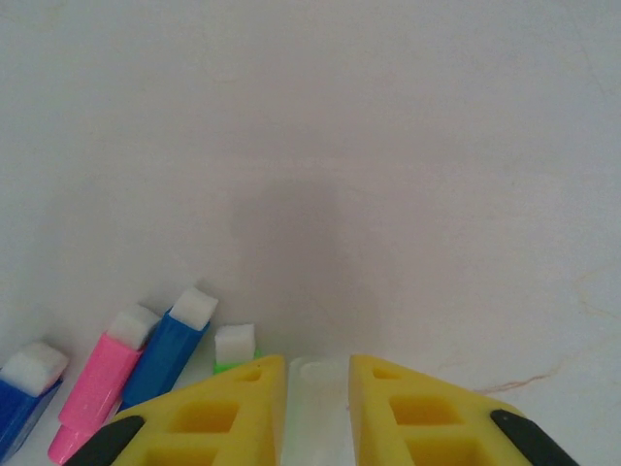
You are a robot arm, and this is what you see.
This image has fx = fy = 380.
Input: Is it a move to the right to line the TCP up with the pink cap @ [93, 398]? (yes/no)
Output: no
